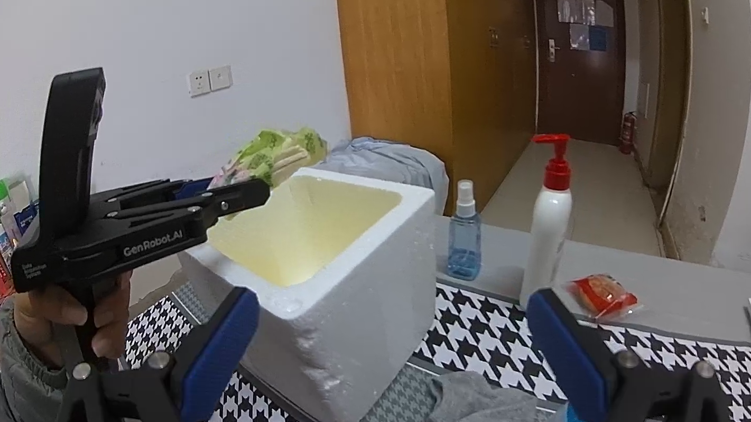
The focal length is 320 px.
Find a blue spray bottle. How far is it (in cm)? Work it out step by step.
Location: (465, 234)
Edge pixels: (448, 228), (481, 231)
Size in pixels = sqrt((481 - 448)^2 + (231 - 228)^2) = 33 px
Real size: about 4.0 cm
Depth = focal length * real size / size in pixels = 320 * 4.0 / 33 = 38.8 cm
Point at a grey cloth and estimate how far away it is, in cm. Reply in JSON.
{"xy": [476, 416], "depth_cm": 20.1}
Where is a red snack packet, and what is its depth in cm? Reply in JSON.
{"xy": [602, 297], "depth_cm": 30.3}
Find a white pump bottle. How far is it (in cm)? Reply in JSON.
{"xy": [547, 231], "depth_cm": 28.9}
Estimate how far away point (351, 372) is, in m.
0.208
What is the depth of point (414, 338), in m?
0.299
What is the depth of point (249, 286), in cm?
17.7
